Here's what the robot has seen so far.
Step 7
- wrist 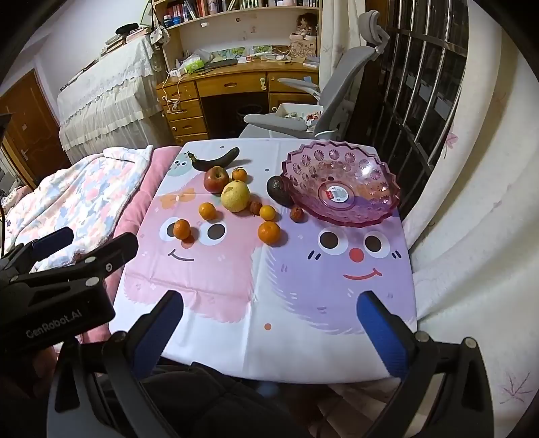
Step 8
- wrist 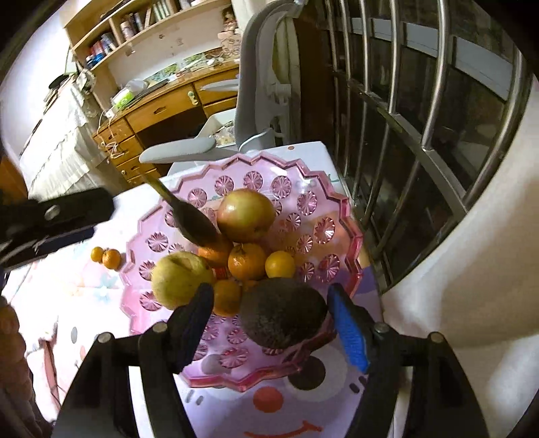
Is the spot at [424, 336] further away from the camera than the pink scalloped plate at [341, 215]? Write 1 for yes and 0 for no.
0
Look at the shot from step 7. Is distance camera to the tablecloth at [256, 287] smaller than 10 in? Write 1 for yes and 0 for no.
0
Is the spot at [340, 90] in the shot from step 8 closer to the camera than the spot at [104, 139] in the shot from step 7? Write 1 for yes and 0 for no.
1
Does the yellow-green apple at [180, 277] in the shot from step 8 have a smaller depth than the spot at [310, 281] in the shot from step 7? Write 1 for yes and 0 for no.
1
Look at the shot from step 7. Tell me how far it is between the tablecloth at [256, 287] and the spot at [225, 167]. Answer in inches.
13.9
